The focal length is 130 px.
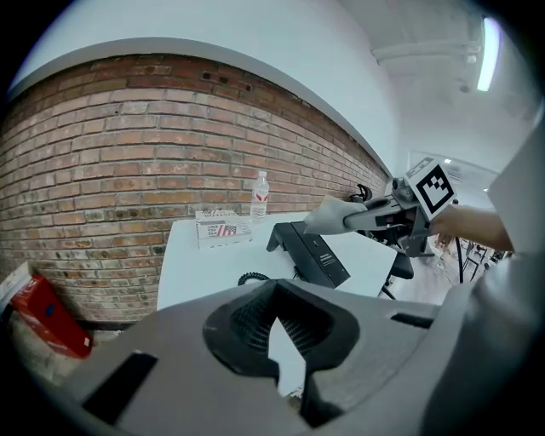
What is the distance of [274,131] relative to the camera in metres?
0.592

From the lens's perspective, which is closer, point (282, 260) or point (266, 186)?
point (282, 260)

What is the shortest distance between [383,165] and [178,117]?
2.216m

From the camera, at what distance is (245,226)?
17.34 inches

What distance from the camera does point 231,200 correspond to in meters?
0.590

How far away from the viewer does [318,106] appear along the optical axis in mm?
593

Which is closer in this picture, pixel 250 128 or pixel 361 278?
pixel 361 278

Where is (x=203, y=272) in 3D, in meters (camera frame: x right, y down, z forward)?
(-0.157, 0.122, 0.252)

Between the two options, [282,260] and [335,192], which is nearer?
[282,260]

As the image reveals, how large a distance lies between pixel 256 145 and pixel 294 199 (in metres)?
0.399

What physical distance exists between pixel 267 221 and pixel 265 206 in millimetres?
94

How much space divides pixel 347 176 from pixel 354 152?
0.908 feet

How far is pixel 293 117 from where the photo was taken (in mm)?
617

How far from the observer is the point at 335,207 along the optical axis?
238 millimetres

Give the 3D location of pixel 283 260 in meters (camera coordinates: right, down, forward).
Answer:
(0.026, 0.119, 0.344)

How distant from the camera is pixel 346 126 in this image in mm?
755

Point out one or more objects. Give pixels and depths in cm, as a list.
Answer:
- cloth (329, 214): 24.3 cm
- telephone (307, 252): 27.7 cm

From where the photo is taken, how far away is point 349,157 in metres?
1.037
